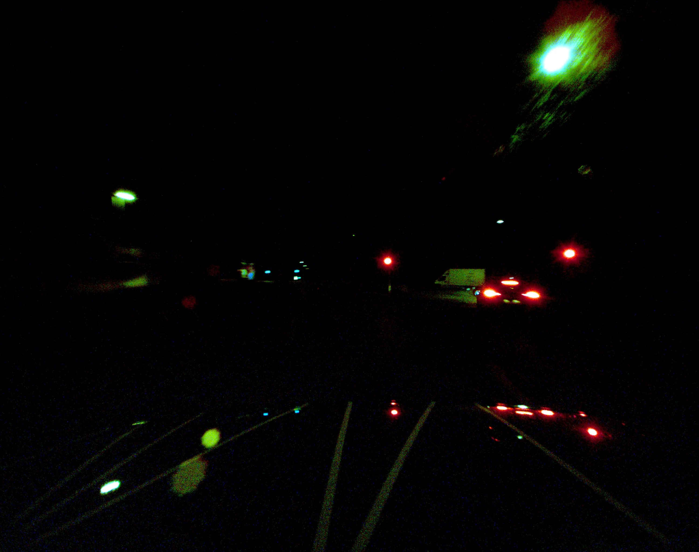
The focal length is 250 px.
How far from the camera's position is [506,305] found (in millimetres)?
8360

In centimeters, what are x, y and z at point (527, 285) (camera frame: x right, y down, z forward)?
(3006, 113, 4166)

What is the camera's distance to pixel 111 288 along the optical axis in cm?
1357

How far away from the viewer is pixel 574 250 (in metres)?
56.3

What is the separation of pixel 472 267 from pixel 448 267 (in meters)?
4.15

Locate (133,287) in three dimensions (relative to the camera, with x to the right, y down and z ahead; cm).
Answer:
(-1433, 58, 1622)

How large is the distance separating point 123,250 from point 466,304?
76.2 feet

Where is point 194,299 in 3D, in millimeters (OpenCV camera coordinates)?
(-10026, 1308, 15768)

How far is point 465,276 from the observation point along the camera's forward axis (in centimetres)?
3295

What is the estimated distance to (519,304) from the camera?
823 cm

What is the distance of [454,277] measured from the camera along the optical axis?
33.8 metres

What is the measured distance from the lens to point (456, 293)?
3229cm

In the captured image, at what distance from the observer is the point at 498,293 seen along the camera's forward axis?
29.1 ft

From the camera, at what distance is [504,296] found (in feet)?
27.7
